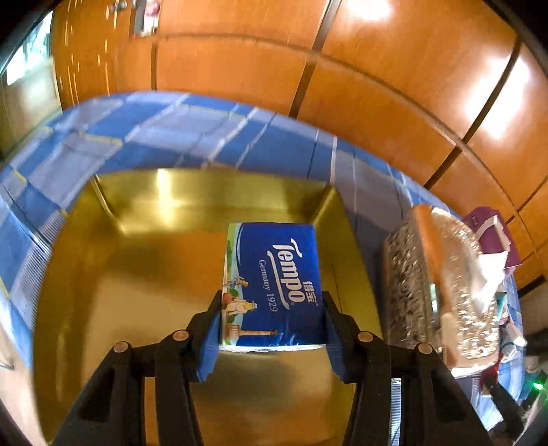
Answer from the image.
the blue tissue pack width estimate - 50 millimeters
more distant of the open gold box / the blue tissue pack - the open gold box
